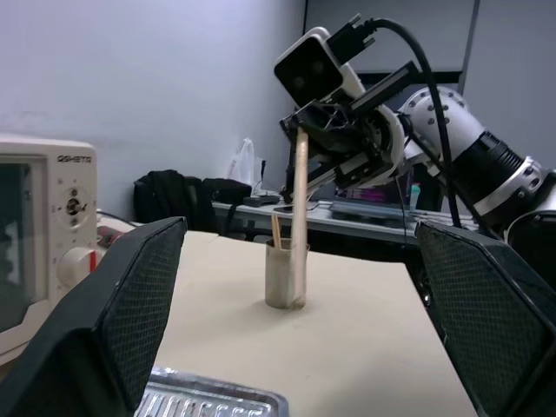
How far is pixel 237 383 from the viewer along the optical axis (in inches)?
11.68

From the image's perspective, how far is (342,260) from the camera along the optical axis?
713 millimetres

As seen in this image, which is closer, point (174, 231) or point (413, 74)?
point (174, 231)

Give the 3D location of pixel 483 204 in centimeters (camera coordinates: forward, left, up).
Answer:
(30.6, -18.8, 0.5)

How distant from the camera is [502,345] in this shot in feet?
0.217

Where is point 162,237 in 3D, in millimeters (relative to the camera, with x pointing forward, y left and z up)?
(83, 27, -7)

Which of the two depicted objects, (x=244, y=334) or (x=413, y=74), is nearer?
(x=413, y=74)

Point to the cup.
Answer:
(285,276)

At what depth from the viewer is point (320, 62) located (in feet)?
0.835

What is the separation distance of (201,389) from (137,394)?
23.3 cm

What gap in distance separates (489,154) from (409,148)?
7.1 cm

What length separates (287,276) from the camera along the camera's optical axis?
0.460m

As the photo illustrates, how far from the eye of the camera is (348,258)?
2.376 ft

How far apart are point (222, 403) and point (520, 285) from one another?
0.256 metres

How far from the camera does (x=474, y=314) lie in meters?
0.074

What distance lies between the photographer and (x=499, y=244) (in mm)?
74

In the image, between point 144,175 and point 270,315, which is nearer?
point 270,315

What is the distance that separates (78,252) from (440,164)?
32.7 centimetres
